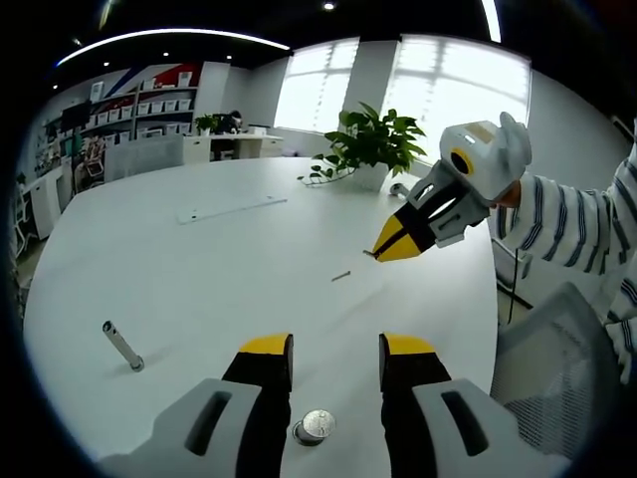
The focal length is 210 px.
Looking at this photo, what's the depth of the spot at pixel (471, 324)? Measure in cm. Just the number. 27.0
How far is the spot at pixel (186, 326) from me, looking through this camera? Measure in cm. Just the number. 17.8
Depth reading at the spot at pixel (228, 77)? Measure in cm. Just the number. 326.5
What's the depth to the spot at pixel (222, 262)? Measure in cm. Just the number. 28.4
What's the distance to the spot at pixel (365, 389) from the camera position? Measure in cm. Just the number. 16.9
